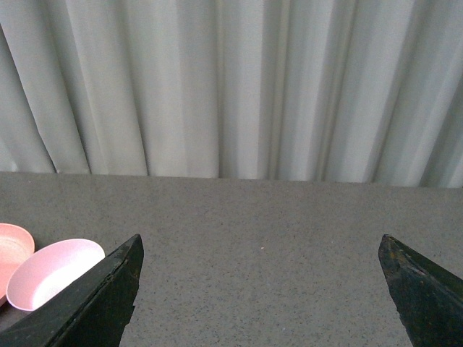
<question>Report the horizontal and vertical correction that brings the gripper in line with the bowl at x=51, y=271.
[A] 28 cm right, 27 cm down [B] 28 cm left, 27 cm up [C] 28 cm left, 27 cm down [D] 28 cm right, 27 cm up</question>
<answer>C</answer>
<question>Along the approach axis only, how far from the fingertips to the bowl at x=51, y=271?
[A] 22 cm [B] 11 cm [C] 5 cm [D] 3 cm</question>
<answer>A</answer>
